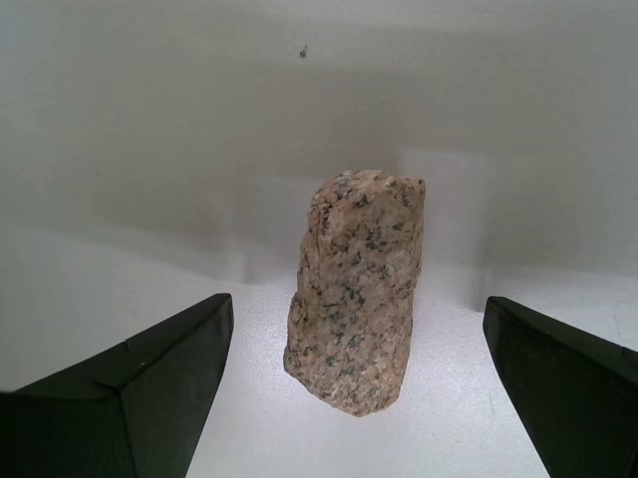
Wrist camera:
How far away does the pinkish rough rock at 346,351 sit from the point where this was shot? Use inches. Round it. 3 in
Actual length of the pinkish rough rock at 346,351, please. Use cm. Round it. 6 cm
